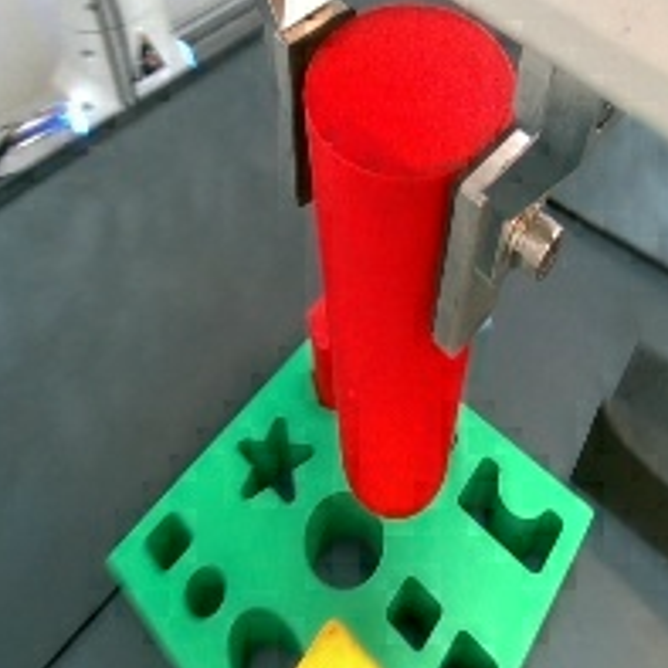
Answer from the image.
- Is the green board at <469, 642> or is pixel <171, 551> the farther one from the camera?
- The farther one is pixel <171, 551>.
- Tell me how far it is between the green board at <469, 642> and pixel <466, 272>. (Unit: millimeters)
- They're about 248 mm apart.
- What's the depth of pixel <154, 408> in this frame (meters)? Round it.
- I'd estimate 0.41 m.
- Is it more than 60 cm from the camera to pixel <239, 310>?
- nope
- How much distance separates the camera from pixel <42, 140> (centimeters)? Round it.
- About 60 cm from the camera.
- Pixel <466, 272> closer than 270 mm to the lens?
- yep
